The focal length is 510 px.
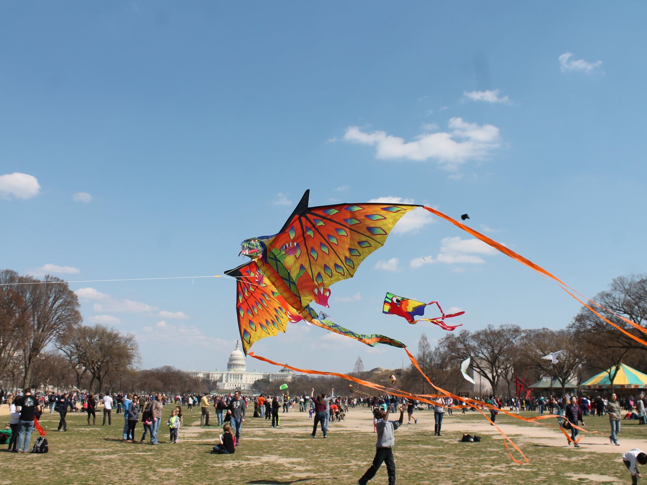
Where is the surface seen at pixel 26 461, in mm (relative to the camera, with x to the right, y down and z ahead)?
(-6509, 4805, 11341)

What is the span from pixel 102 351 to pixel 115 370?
3.03 meters

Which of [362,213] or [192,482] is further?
[192,482]

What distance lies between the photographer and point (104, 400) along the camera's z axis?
22287mm

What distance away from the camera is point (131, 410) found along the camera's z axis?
1548 cm

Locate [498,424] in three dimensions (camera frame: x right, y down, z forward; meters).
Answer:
(8.76, 9.08, 25.33)

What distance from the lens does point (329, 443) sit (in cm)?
1540

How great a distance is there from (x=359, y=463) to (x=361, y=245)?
6032 millimetres

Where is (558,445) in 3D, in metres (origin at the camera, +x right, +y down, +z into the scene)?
(6.92, 5.97, 14.94)

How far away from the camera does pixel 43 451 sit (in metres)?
12.8

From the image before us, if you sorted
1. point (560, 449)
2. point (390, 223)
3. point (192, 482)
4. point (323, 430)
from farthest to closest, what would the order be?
point (323, 430), point (560, 449), point (192, 482), point (390, 223)

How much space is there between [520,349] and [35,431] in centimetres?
5700

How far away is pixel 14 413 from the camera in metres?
13.2

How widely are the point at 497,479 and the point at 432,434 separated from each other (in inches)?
402

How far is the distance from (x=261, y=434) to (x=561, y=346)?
51086mm

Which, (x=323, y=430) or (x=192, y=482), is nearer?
(x=192, y=482)

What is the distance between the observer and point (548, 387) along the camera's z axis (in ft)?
198

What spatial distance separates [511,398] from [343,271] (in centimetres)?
6074

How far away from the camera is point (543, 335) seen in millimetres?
64369

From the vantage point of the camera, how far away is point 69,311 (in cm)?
4848

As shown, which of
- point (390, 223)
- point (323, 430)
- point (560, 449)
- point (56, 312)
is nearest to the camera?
point (390, 223)

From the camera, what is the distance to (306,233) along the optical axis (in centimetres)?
775

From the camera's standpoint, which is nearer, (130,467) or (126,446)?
(130,467)
